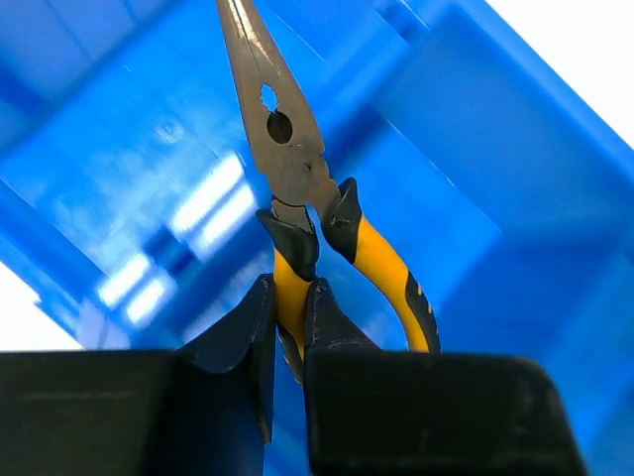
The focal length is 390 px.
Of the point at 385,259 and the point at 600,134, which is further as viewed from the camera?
the point at 600,134

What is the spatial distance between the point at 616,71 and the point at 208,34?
12.50 inches

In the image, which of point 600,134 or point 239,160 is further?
point 600,134

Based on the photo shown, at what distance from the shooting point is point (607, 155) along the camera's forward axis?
0.571 ft

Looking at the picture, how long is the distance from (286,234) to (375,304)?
15.6cm

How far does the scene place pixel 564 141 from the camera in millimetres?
184

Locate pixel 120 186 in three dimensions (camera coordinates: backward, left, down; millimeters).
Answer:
(-244, 119, -35)

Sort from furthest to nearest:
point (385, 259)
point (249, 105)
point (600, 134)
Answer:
point (600, 134) > point (385, 259) > point (249, 105)

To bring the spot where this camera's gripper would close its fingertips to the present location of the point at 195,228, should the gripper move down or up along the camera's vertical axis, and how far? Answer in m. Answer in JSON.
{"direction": "up", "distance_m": 0.022}

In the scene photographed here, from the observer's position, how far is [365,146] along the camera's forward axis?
0.879ft

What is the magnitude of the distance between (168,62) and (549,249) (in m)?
0.266

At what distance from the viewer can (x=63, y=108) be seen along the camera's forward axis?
24.3 cm

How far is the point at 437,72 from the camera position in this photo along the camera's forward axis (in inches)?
8.14

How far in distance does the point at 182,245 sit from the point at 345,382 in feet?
0.391

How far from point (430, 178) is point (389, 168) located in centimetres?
3.0

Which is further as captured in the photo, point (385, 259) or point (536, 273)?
point (536, 273)

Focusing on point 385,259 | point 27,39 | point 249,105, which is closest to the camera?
point 249,105

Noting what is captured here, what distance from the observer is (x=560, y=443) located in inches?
1.15

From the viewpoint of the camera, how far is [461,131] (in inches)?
9.07

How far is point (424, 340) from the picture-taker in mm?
143

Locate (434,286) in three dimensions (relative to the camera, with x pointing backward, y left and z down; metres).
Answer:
(-0.268, -0.086, 0.031)

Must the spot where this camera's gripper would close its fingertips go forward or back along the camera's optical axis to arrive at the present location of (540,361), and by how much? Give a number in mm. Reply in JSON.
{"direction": "forward", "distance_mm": 19}

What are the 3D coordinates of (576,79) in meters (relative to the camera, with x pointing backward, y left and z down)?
(-0.301, -0.209, -0.127)

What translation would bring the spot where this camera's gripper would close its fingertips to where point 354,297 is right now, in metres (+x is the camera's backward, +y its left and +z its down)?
(-0.109, -0.035, 0.020)

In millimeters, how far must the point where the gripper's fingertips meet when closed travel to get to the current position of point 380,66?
96

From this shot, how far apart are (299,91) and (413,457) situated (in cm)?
9.6

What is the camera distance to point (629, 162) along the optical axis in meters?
0.173
